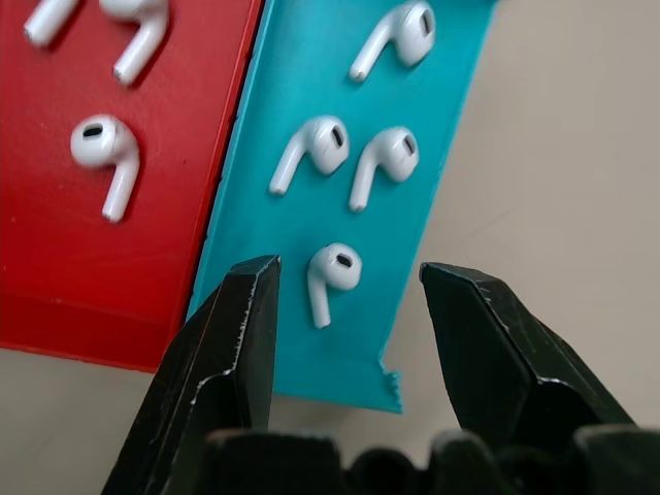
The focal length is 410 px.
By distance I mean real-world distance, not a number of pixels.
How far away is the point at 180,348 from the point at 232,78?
91 mm

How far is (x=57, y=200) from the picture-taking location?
125 millimetres

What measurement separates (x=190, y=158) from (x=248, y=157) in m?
0.018

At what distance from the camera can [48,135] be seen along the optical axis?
122 mm

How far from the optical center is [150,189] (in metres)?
0.128

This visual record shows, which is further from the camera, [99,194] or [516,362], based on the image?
[99,194]

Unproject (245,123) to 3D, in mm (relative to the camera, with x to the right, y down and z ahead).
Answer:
(-25, -38, 129)

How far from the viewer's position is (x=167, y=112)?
126 millimetres

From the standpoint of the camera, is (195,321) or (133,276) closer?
(195,321)

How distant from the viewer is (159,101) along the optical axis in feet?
0.412

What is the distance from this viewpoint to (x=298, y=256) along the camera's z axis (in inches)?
5.50

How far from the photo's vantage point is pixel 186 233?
132mm

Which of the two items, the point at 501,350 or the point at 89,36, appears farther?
the point at 89,36

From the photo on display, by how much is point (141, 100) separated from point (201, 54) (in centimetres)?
2.3

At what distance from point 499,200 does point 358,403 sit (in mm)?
88

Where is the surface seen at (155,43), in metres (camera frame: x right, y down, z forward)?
(-0.051, -0.059, 0.121)

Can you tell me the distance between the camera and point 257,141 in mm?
132

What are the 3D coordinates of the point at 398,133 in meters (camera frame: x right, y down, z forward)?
(0.024, -0.036, 0.134)

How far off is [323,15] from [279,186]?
56mm

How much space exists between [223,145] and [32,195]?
0.060 m

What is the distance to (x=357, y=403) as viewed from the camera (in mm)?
126
